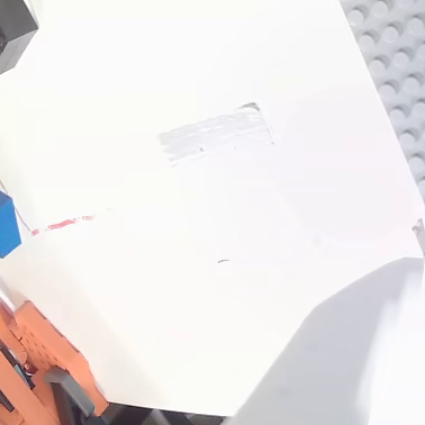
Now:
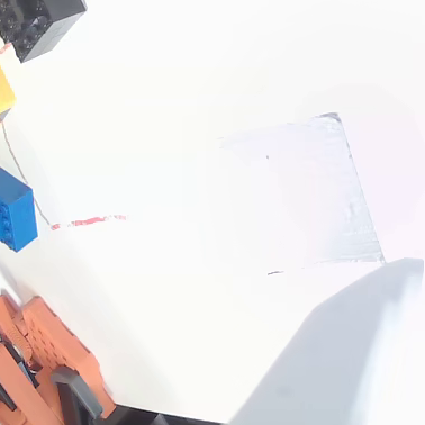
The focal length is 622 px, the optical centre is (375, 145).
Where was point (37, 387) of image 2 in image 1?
[33, 388]
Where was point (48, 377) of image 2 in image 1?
[43, 378]
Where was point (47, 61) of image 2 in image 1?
[12, 77]
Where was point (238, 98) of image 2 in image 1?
[171, 96]
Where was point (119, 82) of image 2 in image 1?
[72, 91]
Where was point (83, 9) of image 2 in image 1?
[36, 27]
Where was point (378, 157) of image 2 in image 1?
[297, 142]
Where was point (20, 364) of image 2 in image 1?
[16, 367]
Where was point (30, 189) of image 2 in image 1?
[11, 198]
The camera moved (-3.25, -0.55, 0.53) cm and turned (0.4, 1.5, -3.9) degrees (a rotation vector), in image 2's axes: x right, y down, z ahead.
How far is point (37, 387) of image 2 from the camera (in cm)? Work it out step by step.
Match in image 1: (33, 388)
Lens distortion: too large to triangulate
Depth ≈ 30.4 cm
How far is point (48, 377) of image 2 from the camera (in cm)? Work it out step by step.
Match in image 1: (43, 378)
Lens distortion: too large to triangulate
Depth ≈ 30.8 cm
